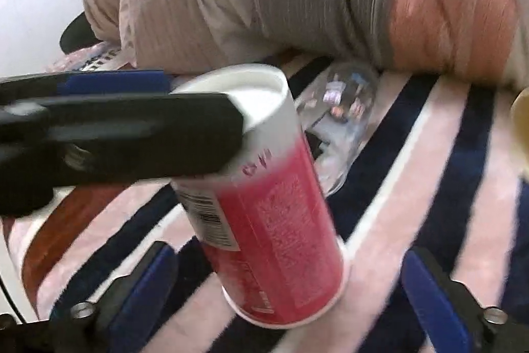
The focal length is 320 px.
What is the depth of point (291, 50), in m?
0.45
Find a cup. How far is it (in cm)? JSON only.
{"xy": [271, 208], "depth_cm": 11.4}
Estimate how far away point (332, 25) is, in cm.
31.3
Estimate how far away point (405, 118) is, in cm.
28.7
